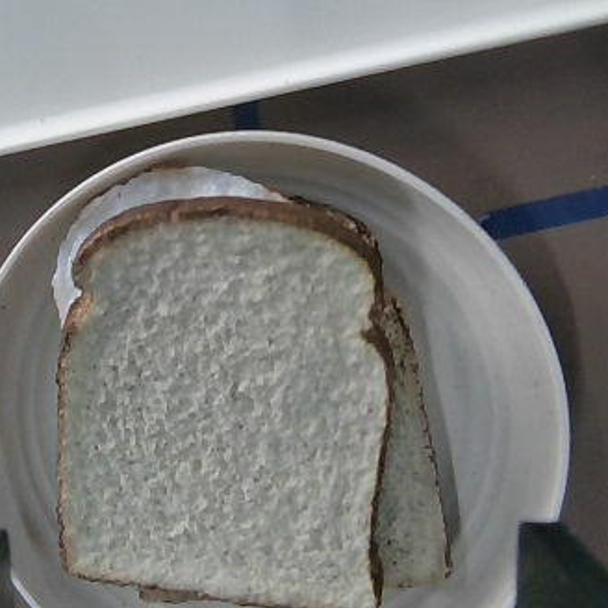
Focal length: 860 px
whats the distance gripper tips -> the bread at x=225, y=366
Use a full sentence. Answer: From the end effector fingertips to the bread at x=225, y=366 it is 103 millimeters.
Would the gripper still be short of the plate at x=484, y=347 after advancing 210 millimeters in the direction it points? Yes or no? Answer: no
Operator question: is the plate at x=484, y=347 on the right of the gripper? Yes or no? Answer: yes
